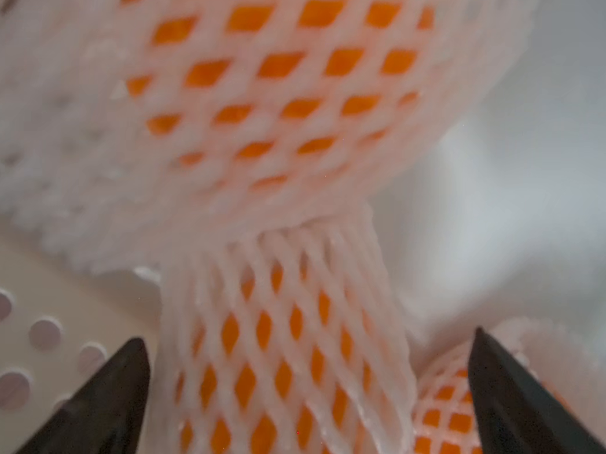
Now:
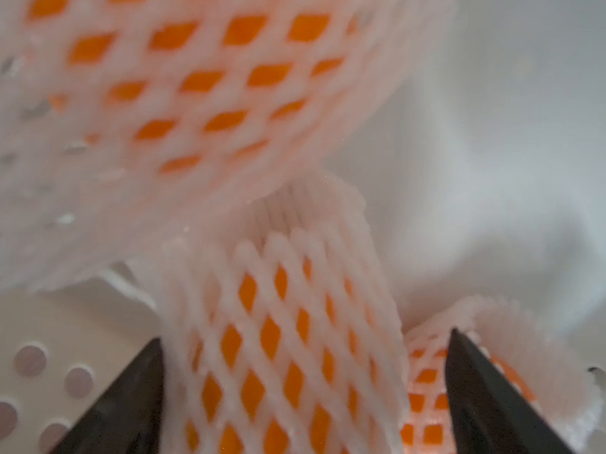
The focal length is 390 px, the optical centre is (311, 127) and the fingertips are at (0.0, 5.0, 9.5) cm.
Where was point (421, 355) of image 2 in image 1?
[442, 373]
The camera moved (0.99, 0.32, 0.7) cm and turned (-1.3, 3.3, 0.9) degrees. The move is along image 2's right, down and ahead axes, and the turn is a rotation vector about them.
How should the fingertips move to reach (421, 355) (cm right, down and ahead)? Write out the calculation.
Match in image 1: (442, 373)
Lens distortion: small
With the camera's turn undone = (442, 373) rotated by (1.3, -3.3, -0.9) degrees = (419, 355)
Disparity in x = 419 - 421 = -2 px, too small to triangulate
Depth ≈ 13.9 cm
Right of the camera ≈ 3.9 cm
Down from the camera ≈ 7.6 cm
Offset = (right, down, depth) - fingertips = (3.9, 7.6, 13.9) - (0.0, 5.0, 9.5) = (3.9, 2.6, 4.4) cm
Is that point where the fingertips would close? no
